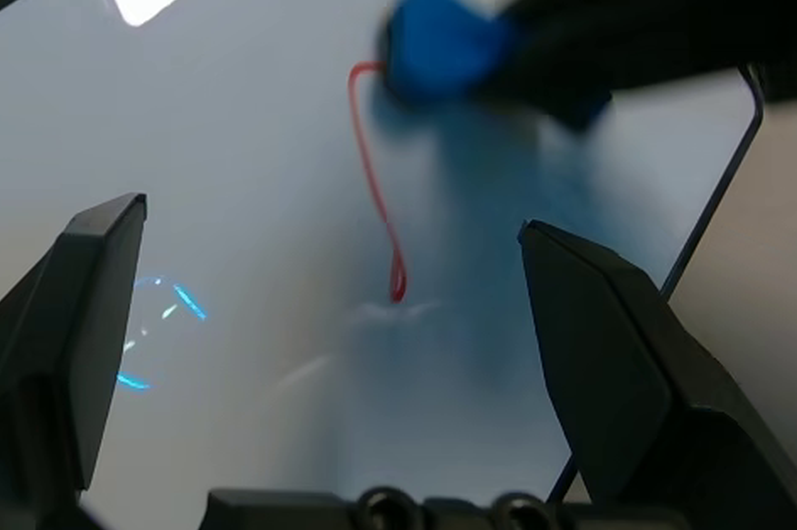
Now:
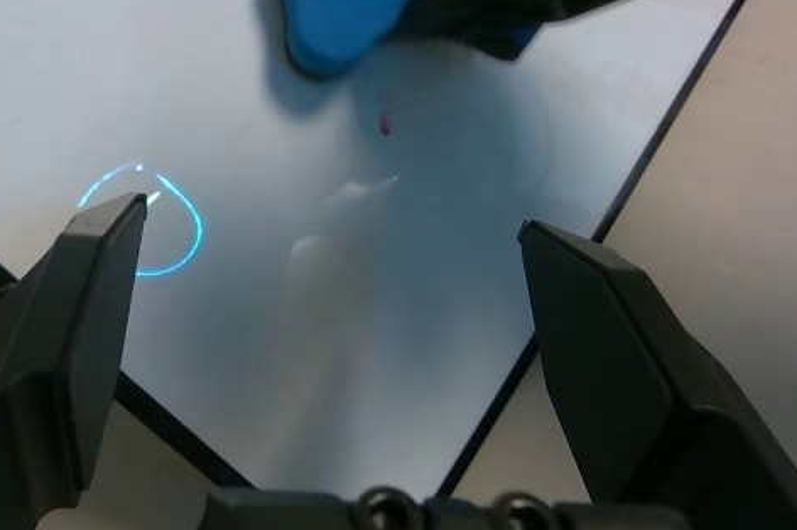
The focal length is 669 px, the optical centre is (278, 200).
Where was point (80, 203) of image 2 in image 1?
hidden
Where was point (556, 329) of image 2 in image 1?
on the gripper
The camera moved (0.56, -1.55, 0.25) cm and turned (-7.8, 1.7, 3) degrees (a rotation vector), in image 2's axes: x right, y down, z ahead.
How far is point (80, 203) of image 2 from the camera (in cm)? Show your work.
Same point in image 1: hidden, so can't triangulate
Depth by eye: about 17.9 cm
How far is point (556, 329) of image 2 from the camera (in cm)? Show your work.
Same point in image 1: it moves with the camera, so can't triangulate
Depth by eye: about 10.9 cm
